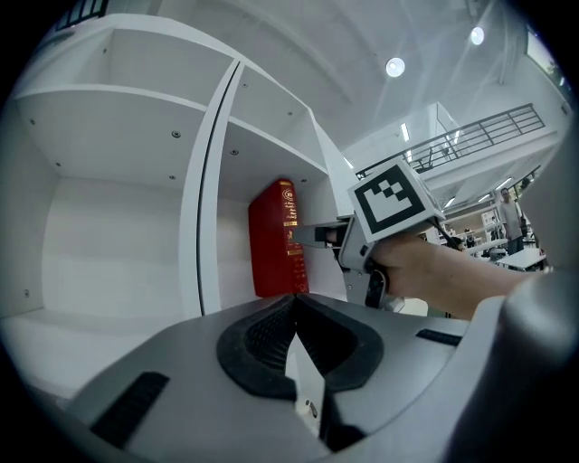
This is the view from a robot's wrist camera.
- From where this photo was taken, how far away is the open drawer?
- I can't find the open drawer in this picture.
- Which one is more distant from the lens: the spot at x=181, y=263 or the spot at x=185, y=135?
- The spot at x=185, y=135 is further away.
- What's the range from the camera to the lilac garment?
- I'd need a view that shows the lilac garment, and this one doesn't.
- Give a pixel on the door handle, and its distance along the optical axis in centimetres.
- I can't tell, because I don't see any door handle.
